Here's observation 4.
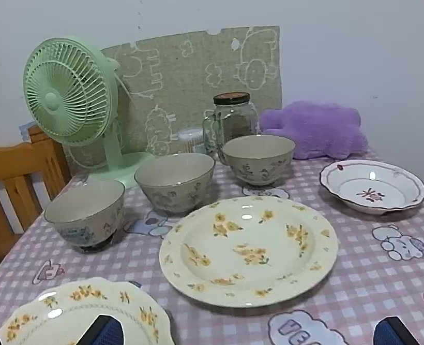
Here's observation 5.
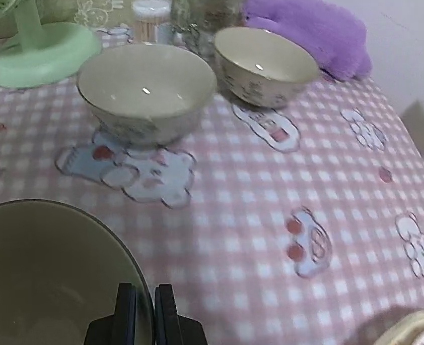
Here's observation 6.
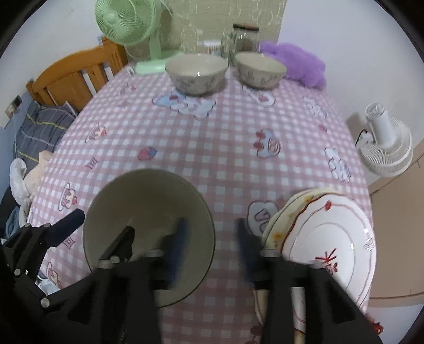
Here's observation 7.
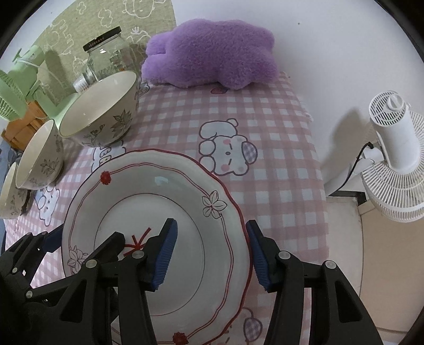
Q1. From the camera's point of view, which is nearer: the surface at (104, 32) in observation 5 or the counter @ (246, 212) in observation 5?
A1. the counter @ (246, 212) in observation 5

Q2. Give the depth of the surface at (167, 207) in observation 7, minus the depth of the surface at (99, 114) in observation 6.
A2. -15.7cm

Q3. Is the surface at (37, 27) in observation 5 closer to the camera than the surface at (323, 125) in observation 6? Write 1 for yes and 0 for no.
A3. 0

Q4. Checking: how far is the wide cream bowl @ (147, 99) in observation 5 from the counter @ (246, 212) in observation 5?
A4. 15.3cm

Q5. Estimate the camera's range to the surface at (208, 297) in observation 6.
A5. 15.8cm

